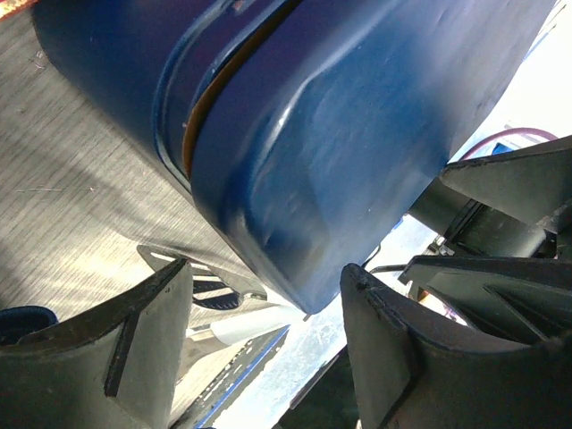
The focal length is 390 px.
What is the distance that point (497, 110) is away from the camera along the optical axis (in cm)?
57.3

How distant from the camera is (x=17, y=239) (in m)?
0.12

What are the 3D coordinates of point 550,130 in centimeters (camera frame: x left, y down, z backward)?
(-44.7, -14.3, -66.5)

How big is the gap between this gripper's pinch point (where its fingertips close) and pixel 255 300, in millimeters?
161

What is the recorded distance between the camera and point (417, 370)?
0.07m

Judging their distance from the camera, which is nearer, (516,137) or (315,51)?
(315,51)

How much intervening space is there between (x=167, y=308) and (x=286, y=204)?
0.05 metres

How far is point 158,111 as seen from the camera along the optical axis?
7.5cm

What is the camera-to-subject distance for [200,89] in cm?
6.9

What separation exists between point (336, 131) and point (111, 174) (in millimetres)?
88

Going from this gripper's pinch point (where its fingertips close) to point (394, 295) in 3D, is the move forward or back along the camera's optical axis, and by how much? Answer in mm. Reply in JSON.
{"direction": "back", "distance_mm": 45}

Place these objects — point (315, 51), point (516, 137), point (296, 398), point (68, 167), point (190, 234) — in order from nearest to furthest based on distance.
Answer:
point (315, 51) < point (68, 167) < point (190, 234) < point (516, 137) < point (296, 398)

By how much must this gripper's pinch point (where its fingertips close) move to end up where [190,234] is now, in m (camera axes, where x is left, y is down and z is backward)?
(0.040, -0.009, -0.044)

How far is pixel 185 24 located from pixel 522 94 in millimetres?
706

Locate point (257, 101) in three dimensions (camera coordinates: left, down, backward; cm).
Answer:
(0.5, -2.0, -6.8)

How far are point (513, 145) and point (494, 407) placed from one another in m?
0.80

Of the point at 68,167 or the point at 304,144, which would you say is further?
the point at 68,167

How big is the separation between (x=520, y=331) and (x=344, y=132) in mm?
145

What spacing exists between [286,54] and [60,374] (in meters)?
0.06

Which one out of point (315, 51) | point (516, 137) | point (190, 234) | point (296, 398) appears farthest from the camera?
point (296, 398)

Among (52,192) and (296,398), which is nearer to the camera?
(52,192)

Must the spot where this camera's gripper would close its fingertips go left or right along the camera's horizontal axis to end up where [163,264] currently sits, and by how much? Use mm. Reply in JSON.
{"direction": "left", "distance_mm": 53}

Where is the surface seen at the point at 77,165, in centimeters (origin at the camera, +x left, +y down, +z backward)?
(6.8, -1.6, -12.3)

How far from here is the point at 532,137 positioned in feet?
2.25

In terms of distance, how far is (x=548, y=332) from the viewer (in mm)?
164

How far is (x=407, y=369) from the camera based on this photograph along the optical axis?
0.250 ft

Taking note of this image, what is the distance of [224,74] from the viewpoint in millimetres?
69
